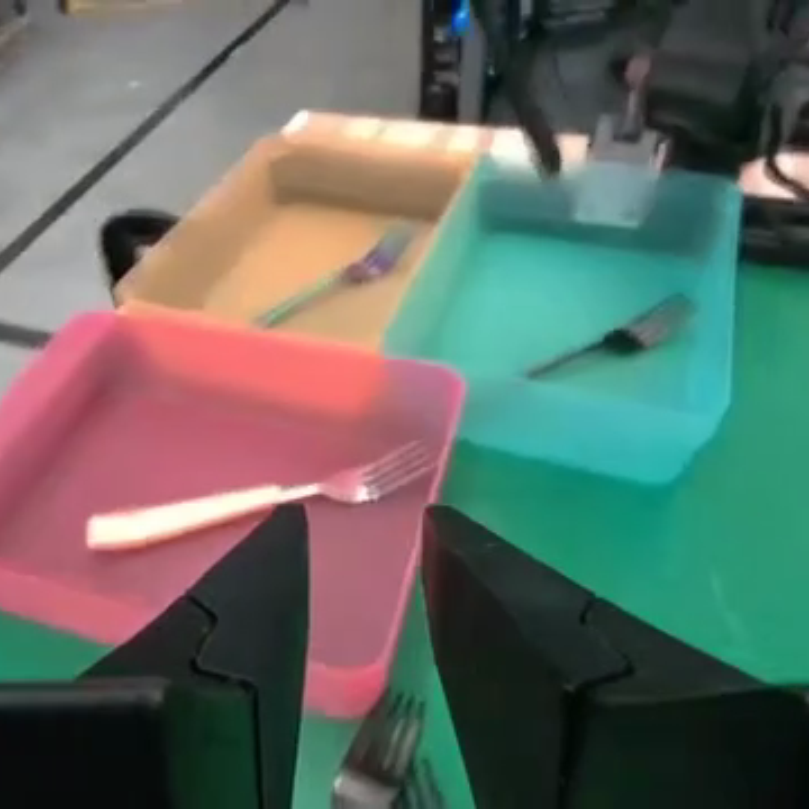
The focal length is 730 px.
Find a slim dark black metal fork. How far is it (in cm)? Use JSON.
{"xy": [387, 726], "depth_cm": 33.1}
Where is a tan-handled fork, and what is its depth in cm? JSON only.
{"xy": [142, 526], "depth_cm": 41.1}
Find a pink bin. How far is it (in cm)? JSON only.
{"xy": [167, 407], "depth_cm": 49.3}
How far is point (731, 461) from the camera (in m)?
0.42
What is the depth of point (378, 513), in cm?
41.8
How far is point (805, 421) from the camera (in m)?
0.43
